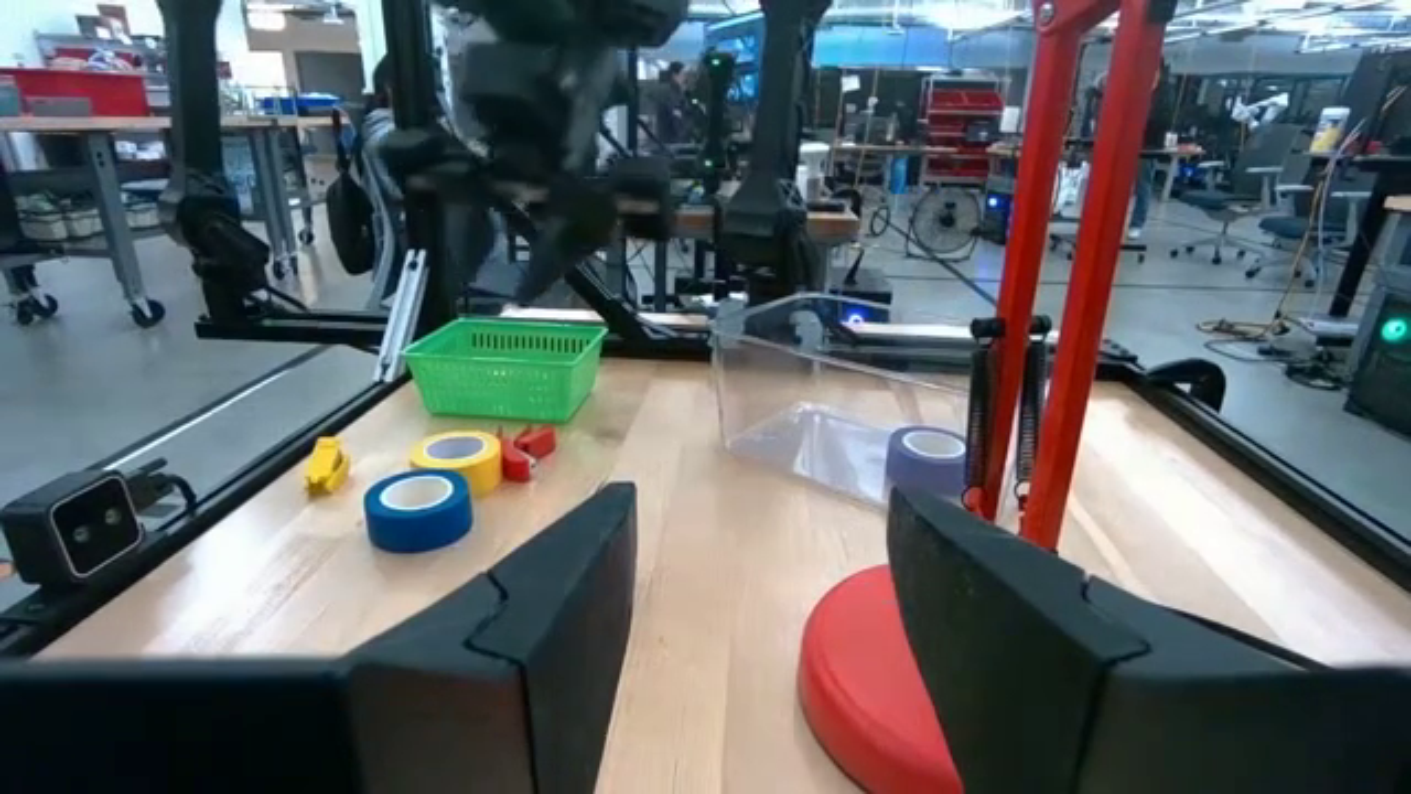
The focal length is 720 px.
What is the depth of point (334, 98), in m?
3.995
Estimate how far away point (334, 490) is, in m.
0.479
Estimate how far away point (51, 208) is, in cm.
330.8
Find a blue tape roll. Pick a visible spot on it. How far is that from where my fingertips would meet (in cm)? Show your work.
Where the fingertips would meet: pixel (772, 516), depth: about 10.9 cm
Blue tape roll: pixel (419, 499), depth: about 43.6 cm
Forward = object depth - fingertip depth = 43.6 - 10.9 = 32.7 cm
Right of the fingertips: about -18.4 cm
Down from the fingertips: about 4.6 cm
Distance = sqrt(forward^2 + right^2 + down^2) = sqrt(32.7^2 + (-18.4)^2 + 4.6^2) = 37.8 cm
